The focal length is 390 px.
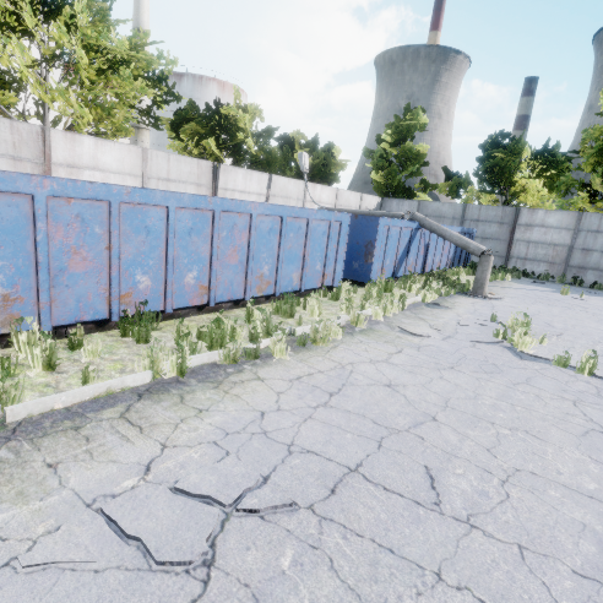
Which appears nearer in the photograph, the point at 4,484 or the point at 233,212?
the point at 4,484

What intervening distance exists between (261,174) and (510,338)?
41.9 ft

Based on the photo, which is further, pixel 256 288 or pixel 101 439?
pixel 256 288

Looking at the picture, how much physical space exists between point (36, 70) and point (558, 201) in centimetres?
2667

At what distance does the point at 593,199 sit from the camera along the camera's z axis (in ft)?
71.0

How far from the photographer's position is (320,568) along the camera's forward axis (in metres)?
2.52

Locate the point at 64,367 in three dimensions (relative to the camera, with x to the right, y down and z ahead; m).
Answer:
(-3.00, 0.83, 4.87)

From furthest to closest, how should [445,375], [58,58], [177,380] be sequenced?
1. [58,58]
2. [445,375]
3. [177,380]

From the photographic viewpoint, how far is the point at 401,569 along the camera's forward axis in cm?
258

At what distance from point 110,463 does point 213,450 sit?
0.86m

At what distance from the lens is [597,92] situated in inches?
3228

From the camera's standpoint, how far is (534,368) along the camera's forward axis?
693 centimetres

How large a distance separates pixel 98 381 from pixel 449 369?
202 inches

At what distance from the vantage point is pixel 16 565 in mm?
2269

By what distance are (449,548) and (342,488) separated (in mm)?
879

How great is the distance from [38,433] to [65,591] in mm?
1781

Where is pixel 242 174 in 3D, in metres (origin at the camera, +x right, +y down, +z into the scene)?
(-2.52, -5.35, 16.56)

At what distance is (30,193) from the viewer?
489 centimetres

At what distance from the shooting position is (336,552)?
104 inches

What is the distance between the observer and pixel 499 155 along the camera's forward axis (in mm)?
26598

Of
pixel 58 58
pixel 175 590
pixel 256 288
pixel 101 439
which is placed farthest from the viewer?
pixel 58 58

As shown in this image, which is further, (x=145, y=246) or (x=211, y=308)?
(x=211, y=308)

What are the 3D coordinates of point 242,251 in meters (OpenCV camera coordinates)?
(-1.24, -1.03, 8.13)
